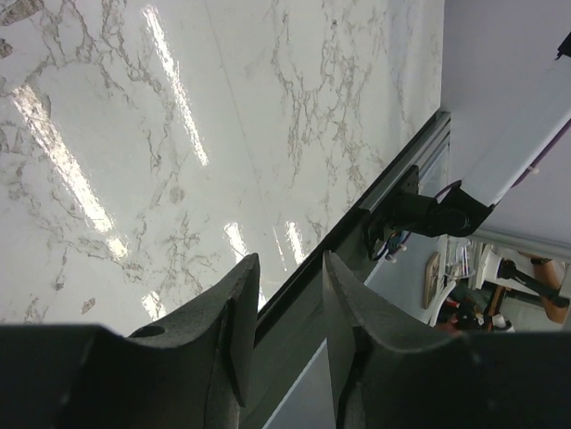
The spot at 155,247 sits 26.5 cm from the camera.
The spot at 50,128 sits 19.6 cm from the camera.
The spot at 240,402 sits 9.7 cm from the camera.
